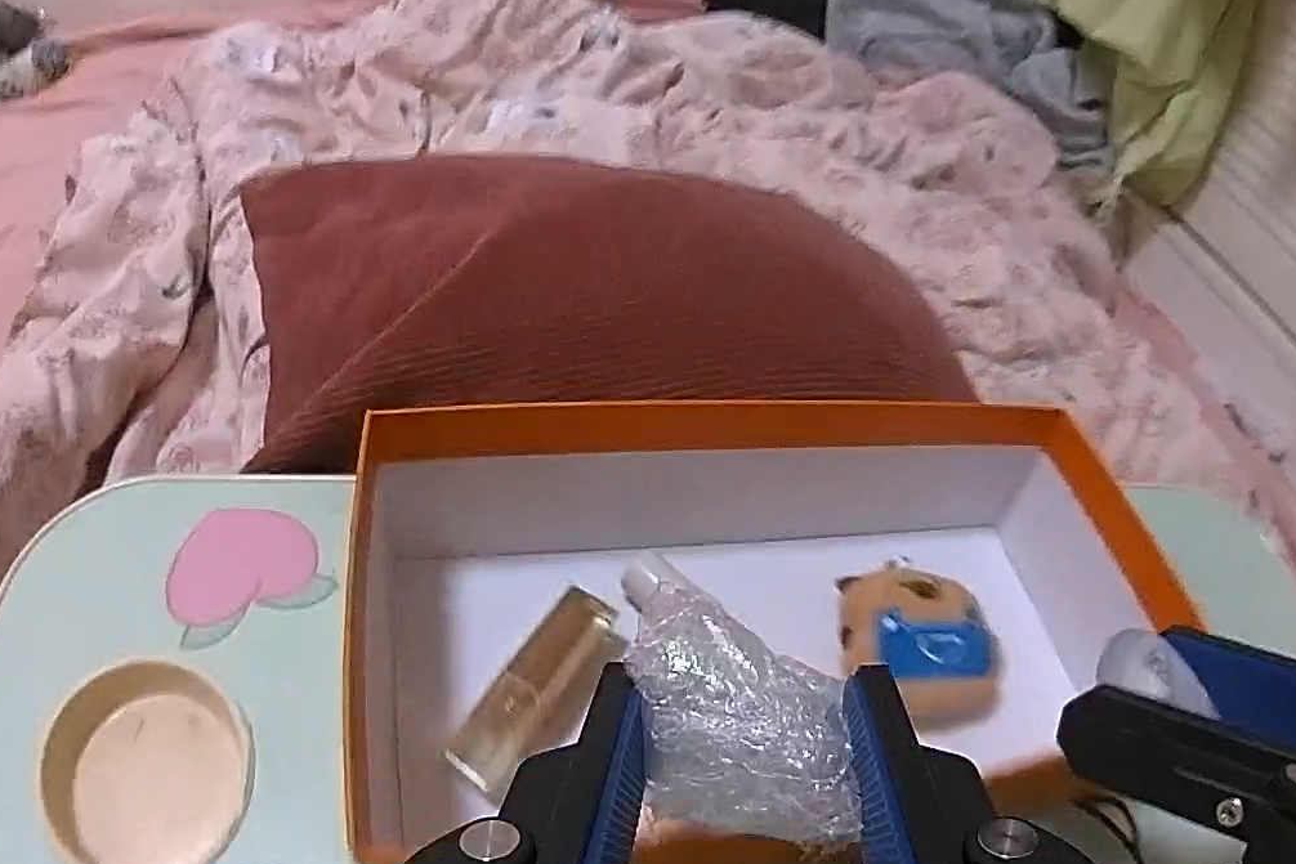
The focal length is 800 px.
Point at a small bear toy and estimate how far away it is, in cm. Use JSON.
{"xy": [912, 622], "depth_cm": 23.9}
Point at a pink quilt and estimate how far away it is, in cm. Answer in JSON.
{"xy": [133, 354], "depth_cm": 36.9}
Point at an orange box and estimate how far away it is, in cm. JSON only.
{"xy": [483, 511], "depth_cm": 23.6}
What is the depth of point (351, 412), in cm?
26.4
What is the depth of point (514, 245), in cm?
28.3
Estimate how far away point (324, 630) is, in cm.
22.4
